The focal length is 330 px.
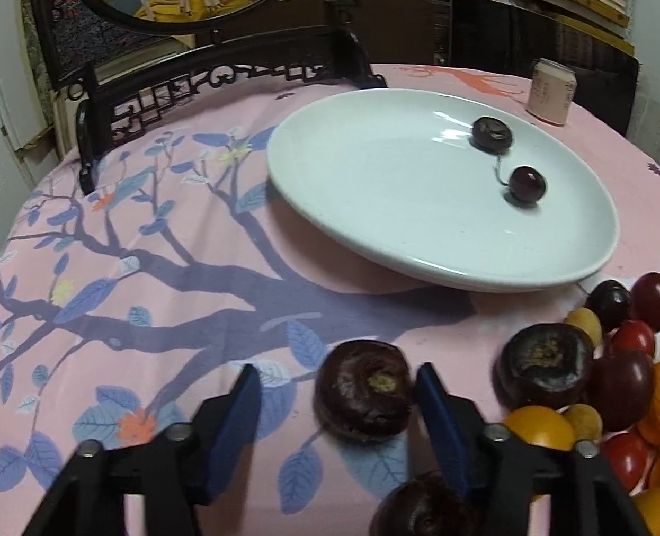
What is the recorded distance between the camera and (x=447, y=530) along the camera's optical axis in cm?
7.1

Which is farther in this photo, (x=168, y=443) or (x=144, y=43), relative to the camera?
(x=144, y=43)

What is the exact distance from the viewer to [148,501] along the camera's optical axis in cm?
4.7

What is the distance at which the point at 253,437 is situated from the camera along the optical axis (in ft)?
0.380

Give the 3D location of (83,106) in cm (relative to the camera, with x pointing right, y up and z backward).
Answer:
(-27.9, 18.8, -25.6)

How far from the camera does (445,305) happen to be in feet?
0.513

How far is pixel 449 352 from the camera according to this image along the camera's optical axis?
0.455 ft

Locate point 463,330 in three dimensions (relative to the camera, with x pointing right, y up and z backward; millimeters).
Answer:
(64, -29, -146)

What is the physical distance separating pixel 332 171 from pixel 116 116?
29.5 cm

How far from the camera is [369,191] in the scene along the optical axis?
0.701 ft

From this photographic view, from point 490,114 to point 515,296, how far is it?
214mm

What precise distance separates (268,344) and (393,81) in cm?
44.1

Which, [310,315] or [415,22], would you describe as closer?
[310,315]

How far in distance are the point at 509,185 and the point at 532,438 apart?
17.9 centimetres

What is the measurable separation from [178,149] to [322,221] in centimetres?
23.2

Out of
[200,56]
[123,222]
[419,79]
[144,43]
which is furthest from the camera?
[144,43]

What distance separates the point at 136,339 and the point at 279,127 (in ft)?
0.560

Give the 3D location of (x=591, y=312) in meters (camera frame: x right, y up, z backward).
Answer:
(0.133, -0.021, -0.125)

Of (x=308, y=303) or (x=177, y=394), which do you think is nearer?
(x=177, y=394)

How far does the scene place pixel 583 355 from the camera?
100 mm

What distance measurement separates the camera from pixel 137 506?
0.091m

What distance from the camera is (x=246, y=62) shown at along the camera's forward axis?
1.132ft

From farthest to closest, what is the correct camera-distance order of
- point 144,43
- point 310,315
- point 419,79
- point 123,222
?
point 144,43
point 419,79
point 123,222
point 310,315
